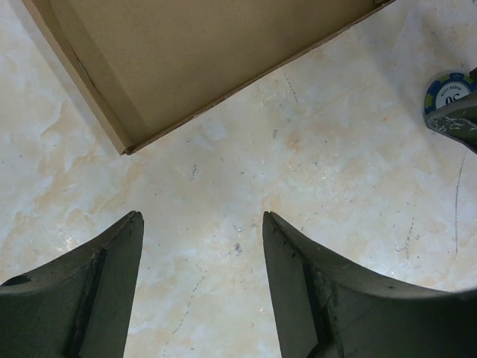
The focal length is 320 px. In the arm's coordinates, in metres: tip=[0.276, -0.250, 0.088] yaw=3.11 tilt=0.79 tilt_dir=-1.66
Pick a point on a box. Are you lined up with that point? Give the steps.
Box: pixel (158, 56)
Spot straight below the gripper: (196, 198)
Gap right in the picture ≈ -0.025 m
Gap up in the picture ≈ 0.092 m
Picture right, in the arm's axes = (cos(yaw), sin(yaw)) = (cos(3.11), sin(3.11)) = (-1.000, 0.032)
Picture up, in the arm's axes = (-sin(yaw), cos(yaw)) = (-0.032, -1.000)
Move = gap right * picture right + gap up * picture up = -0.025 * (-1.000, 0.032) + 0.092 * (-0.032, -1.000) = (0.022, -0.093) m
New position = tip + move = (0.276, -0.250) + (0.022, -0.093) = (0.298, -0.343) m
Distance to move = sqrt(0.022^2 + (-0.093)^2) = 0.096 m
Lined up (within 0.02 m)? 0.096 >= 0.02, so no
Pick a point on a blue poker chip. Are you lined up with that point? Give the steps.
Blue poker chip: pixel (452, 86)
Spot straight below the gripper: (196, 198)
Gap right in the picture ≈ 0.184 m
Gap up in the picture ≈ 0.079 m
Picture right, in the arm's axes = (cos(yaw), sin(yaw)) = (cos(3.11), sin(3.11)) = (-1.000, 0.032)
Picture up, in the arm's axes = (-sin(yaw), cos(yaw)) = (-0.032, -1.000)
Move = gap right * picture right + gap up * picture up = 0.184 * (-1.000, 0.032) + 0.079 * (-0.032, -1.000) = (-0.187, -0.073) m
New position = tip + move = (0.276, -0.250) + (-0.187, -0.073) = (0.089, -0.323) m
Distance to move = sqrt((-0.187)^2 + (-0.073)^2) = 0.201 m
Lined up (within 0.02 m)? 0.201 >= 0.02, so no
